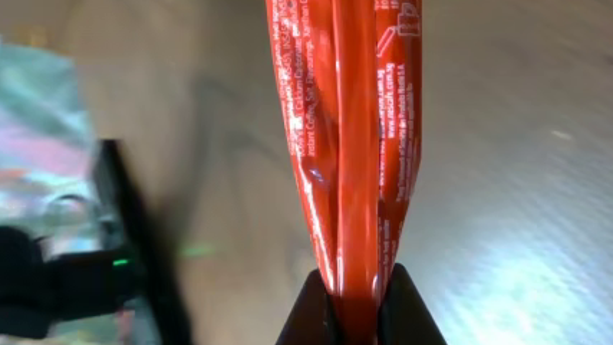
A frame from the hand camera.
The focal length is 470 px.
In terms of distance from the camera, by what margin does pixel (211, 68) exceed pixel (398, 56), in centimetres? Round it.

Close to 35 cm.

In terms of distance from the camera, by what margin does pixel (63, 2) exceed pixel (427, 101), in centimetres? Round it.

Close to 61 cm.

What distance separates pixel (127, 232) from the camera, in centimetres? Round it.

Its depth is about 51 cm.

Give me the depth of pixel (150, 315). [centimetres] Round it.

I'd estimate 45 cm.

